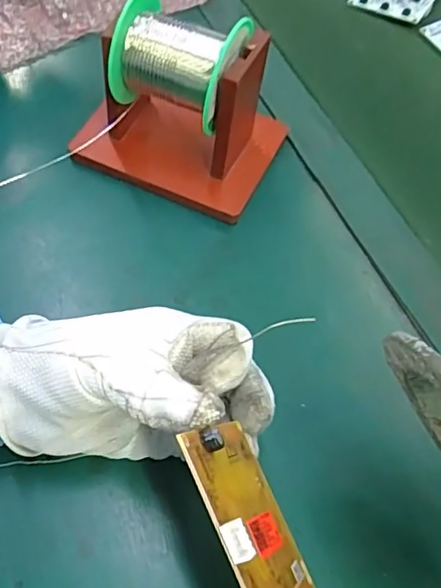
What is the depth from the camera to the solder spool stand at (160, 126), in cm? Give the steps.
Edge pixels: (106, 93), (272, 162)
Physical size across the view ≈ 12.3 cm
Size in pixels = sqrt((272 - 106)^2 + (162 - 93)^2) = 180 px
Focal length ≈ 550 px
Distance = focal length * physical size / size in pixels = 550 * 12.3 / 180 = 37.6 cm
